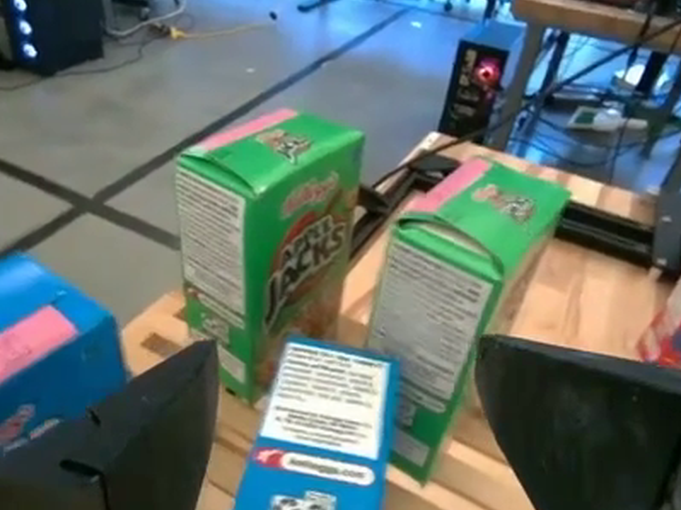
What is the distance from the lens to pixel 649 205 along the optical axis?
0.821 meters

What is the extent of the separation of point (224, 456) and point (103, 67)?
3481 mm

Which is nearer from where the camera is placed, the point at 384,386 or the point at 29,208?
the point at 384,386

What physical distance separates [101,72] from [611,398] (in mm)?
3576

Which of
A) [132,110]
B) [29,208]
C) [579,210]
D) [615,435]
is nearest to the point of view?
[615,435]

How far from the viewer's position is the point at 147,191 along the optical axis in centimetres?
215.5

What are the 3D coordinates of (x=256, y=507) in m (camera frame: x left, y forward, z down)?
(0.023, 0.150, 0.070)

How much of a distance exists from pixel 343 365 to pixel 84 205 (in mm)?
2071

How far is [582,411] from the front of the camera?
75 millimetres

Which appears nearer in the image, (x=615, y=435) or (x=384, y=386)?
(x=615, y=435)

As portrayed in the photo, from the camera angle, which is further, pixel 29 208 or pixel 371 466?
pixel 29 208

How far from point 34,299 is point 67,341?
0.65 inches

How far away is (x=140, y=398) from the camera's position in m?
0.076

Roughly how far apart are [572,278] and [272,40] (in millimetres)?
3752

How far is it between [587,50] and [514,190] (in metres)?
3.705

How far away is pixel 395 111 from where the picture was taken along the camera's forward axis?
3.234 meters

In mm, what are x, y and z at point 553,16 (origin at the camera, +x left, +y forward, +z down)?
(-710, 1923, -800)

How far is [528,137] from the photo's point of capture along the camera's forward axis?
2.931 m

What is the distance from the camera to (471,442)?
0.888 feet

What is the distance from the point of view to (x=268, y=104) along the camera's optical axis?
10.133ft

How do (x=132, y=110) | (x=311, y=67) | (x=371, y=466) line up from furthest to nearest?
(x=311, y=67) → (x=132, y=110) → (x=371, y=466)

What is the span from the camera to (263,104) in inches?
121.53

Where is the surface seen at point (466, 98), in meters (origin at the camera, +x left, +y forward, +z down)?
(-0.654, 2.974, -0.821)
